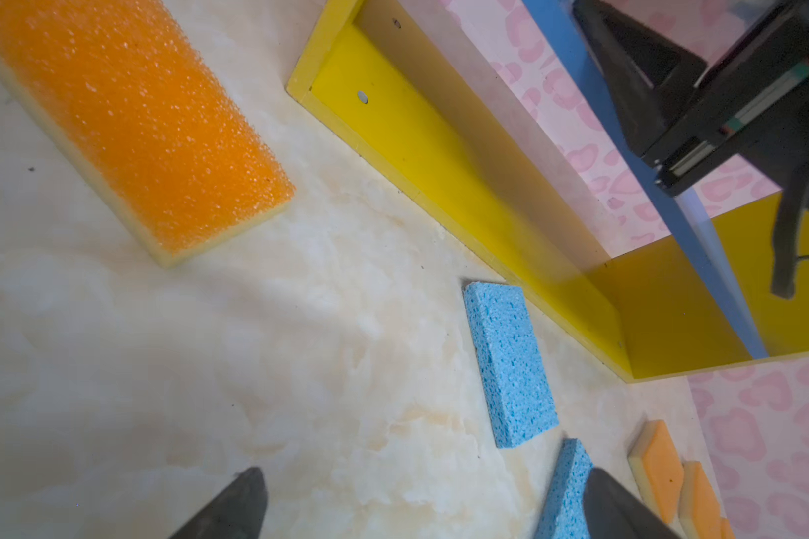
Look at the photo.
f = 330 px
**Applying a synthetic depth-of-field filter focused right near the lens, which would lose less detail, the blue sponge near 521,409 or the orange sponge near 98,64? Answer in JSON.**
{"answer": "the orange sponge"}

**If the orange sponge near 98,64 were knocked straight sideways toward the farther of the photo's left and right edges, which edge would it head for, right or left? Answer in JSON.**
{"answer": "right"}

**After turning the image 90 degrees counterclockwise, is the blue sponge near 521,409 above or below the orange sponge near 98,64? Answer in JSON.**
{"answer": "above"}

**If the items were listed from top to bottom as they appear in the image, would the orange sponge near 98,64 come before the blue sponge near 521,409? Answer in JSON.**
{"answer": "yes"}

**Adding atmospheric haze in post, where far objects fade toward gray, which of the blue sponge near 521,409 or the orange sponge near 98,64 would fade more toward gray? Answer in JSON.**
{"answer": "the blue sponge"}

